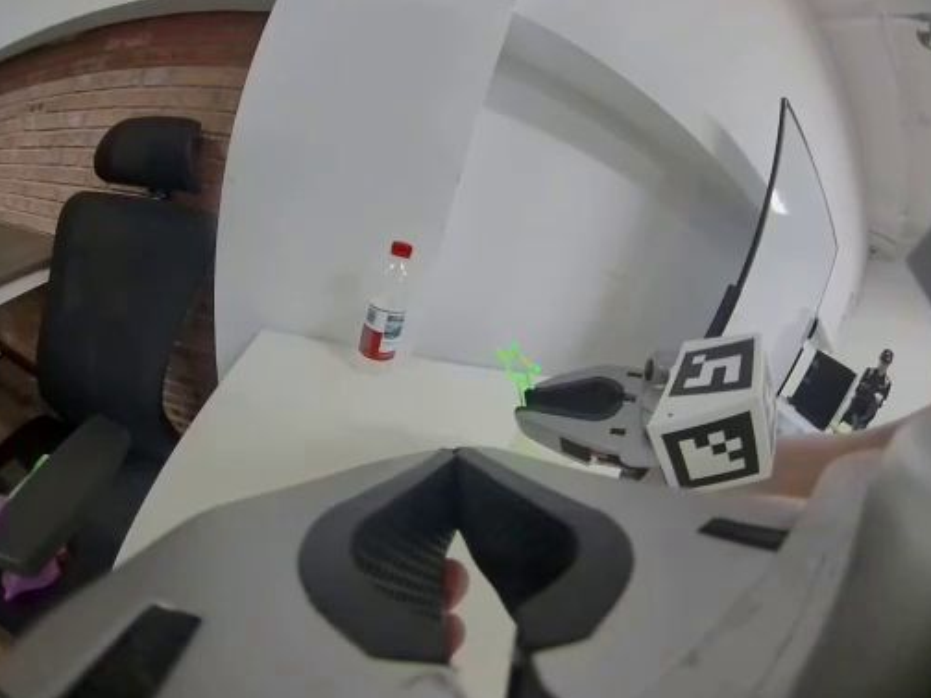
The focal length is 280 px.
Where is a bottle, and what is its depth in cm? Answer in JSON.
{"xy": [379, 342], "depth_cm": 43.1}
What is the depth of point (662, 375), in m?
0.172
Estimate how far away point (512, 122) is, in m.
0.544
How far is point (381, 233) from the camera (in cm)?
45.7
